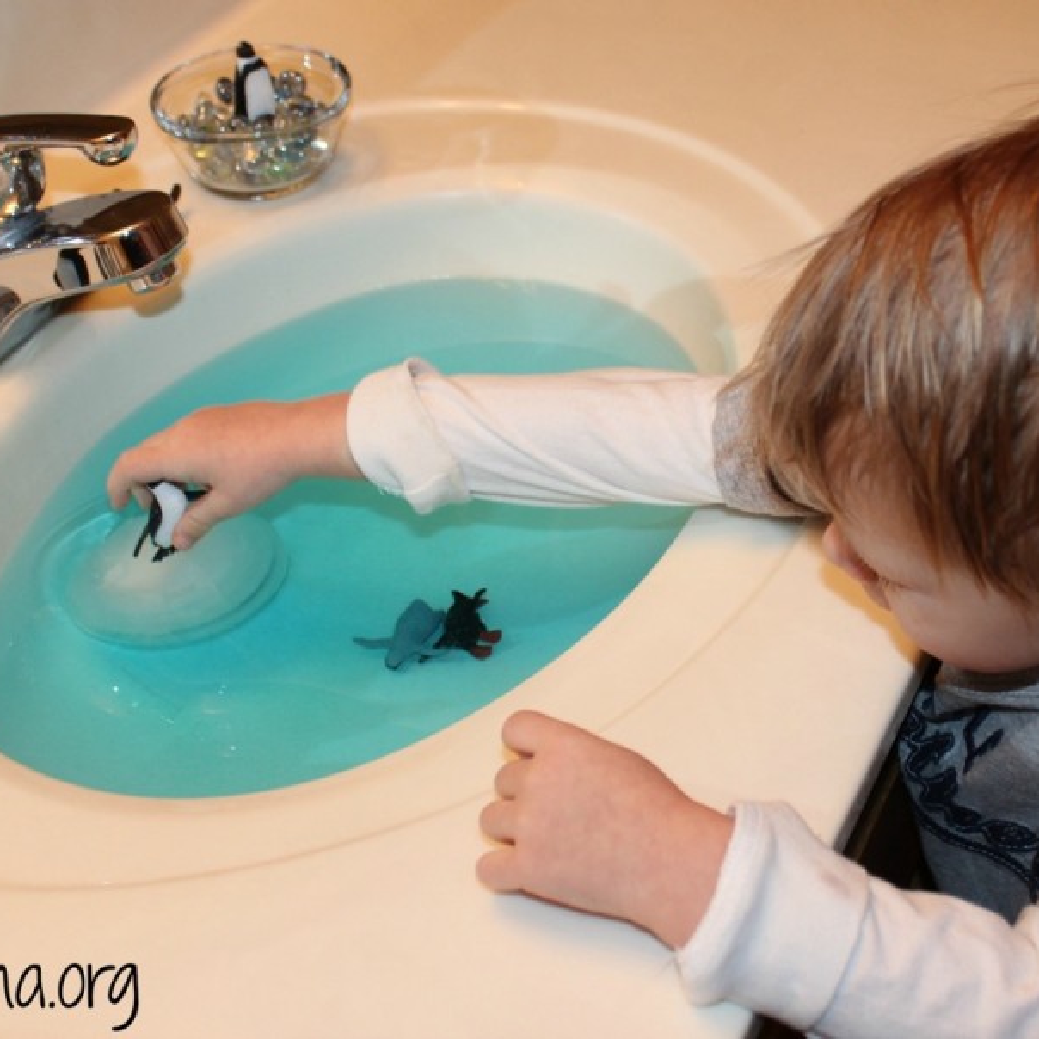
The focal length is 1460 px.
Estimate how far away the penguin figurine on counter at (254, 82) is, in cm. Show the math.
Edges: (250, 42), (252, 123)
Physical span: about 4.8 cm
Apparent span = sqrt((252 - 250)^2 + (123 - 42)^2) = 81 px
Depth = focal length * physical span / apparent span = 1460 * 4.8 / 81 = 86.5 cm
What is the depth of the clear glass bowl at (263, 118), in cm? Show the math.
Edges: (149, 106), (349, 106)
Physical span: about 12.1 cm
Apparent span = 349 - 149 = 200 px
Depth = focal length * physical span / apparent span = 1460 * 12.1 / 200 = 88.3 cm
